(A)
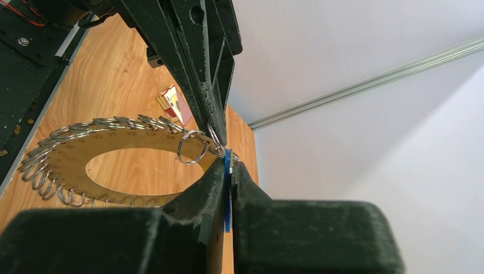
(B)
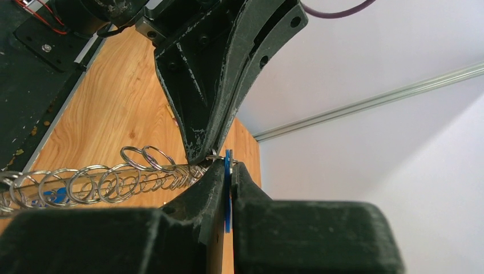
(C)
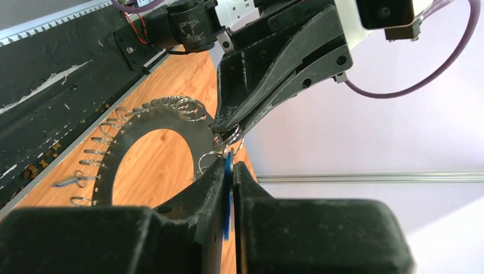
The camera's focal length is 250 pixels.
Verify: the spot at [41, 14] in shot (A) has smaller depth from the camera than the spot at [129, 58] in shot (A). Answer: yep
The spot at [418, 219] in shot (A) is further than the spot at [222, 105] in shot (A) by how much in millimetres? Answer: about 472 millimetres
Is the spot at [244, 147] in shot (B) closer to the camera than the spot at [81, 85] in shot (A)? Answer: nope
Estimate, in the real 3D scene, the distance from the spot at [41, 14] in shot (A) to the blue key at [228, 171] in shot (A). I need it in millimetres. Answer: about 405 millimetres
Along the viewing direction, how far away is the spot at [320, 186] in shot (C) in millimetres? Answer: about 1029 millimetres
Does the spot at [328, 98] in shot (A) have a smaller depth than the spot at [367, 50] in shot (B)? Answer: nope
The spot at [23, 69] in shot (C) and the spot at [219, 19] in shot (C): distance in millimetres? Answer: about 291 millimetres
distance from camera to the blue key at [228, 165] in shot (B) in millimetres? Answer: about 131 millimetres
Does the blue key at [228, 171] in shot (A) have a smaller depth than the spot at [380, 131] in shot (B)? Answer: yep
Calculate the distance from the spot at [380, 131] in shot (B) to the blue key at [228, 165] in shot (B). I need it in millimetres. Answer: about 882 millimetres
